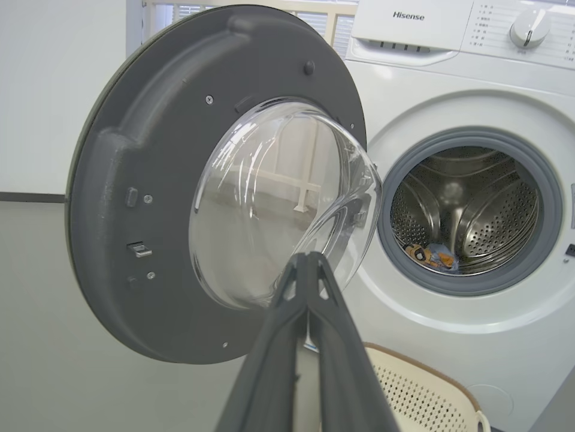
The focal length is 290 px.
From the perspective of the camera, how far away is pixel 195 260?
0.955 feet

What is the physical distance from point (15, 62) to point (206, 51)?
1.47 meters

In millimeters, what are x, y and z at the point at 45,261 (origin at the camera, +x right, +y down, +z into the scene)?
(-760, 144, 976)

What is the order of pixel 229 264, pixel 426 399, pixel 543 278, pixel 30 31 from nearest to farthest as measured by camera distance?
pixel 229 264
pixel 543 278
pixel 426 399
pixel 30 31

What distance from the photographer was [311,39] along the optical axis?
1.021ft

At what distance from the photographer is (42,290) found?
2.798 feet

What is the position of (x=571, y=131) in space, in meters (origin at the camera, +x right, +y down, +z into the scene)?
(0.433, -0.130, 0.396)

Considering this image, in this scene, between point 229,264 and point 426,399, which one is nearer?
point 229,264

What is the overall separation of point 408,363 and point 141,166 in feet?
2.01

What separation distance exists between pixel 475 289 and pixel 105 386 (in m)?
0.75

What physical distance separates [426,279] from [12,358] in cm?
87.4

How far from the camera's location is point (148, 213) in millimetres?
237

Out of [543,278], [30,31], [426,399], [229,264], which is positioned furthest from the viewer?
[30,31]

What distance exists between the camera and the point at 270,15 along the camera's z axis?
26.9 centimetres

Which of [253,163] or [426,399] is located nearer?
[253,163]

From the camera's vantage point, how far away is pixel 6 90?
121.4 centimetres

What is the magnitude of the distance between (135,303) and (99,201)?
90 mm

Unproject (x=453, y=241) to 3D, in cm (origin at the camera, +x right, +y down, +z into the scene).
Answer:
(43.4, 6.9, 73.2)

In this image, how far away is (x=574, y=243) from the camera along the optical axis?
1.427ft

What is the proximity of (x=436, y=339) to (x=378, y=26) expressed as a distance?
601 millimetres

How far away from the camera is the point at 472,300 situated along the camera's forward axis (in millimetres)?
537

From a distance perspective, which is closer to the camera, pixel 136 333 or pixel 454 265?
pixel 136 333

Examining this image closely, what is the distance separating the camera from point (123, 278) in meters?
0.24
